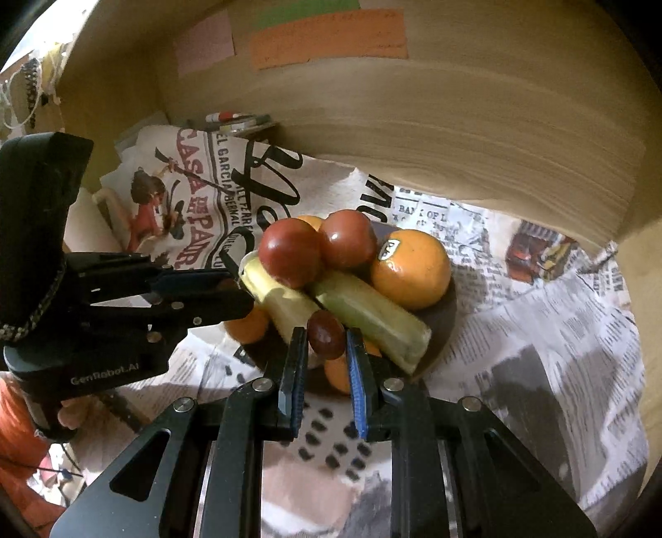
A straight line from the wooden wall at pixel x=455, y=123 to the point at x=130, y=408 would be 42.9cm long.
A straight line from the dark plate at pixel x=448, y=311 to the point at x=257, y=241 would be 22.6cm long.
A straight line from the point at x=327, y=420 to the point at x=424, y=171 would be 28.2cm long.
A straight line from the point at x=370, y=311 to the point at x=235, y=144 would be 22.9cm long.
